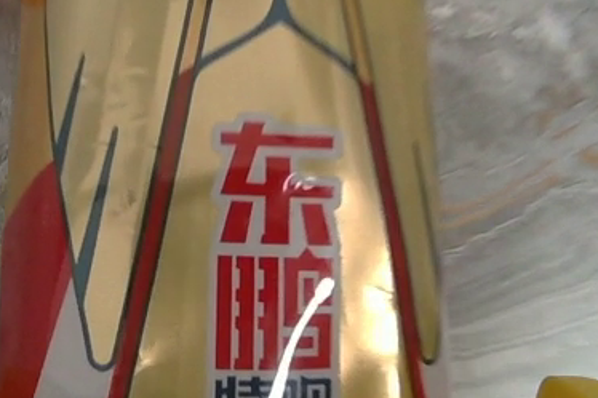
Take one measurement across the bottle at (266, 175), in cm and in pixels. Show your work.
Real size ≈ 5.6 cm
Opposite edges: (10, 175), (435, 175)
Size in pixels = 435 - 10 = 425 px
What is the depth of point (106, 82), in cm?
7.6
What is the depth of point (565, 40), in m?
0.134
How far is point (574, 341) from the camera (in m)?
0.129
